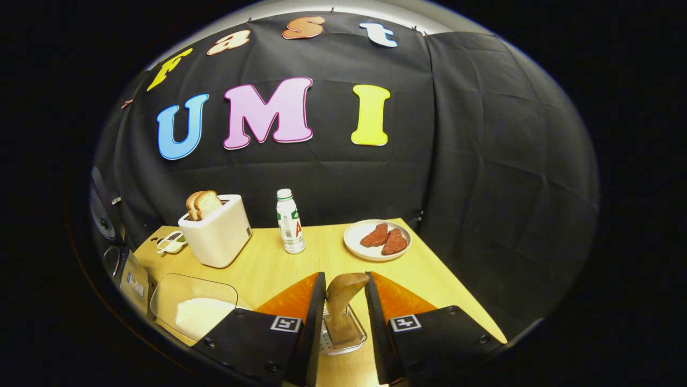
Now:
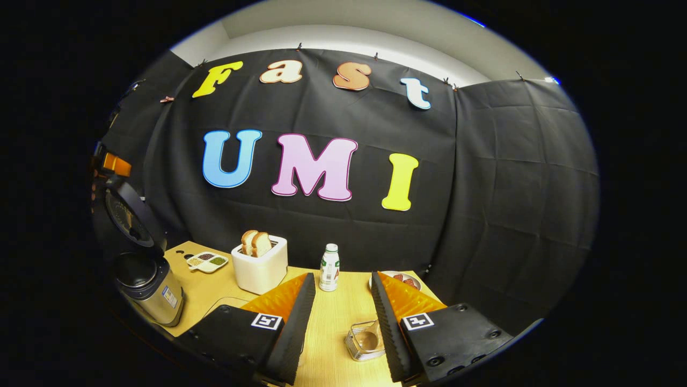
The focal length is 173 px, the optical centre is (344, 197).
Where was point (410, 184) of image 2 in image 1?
[383, 116]
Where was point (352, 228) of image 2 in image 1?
[320, 172]
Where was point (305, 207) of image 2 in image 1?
[262, 156]
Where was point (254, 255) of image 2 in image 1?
[199, 218]
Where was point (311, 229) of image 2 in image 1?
[271, 180]
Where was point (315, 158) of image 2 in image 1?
[265, 102]
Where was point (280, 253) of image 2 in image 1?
[232, 212]
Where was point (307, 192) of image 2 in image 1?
[261, 139]
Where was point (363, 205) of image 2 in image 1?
[329, 142]
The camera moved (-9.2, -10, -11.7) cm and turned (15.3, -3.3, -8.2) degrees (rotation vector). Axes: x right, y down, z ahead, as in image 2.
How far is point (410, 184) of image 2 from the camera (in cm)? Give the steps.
Match in image 1: (383, 116)
Lens distortion: too large to triangulate
Depth ≈ 85.2 cm
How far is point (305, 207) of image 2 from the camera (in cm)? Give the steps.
Match in image 1: (262, 156)
Lens distortion: too large to triangulate
Depth ≈ 76.1 cm
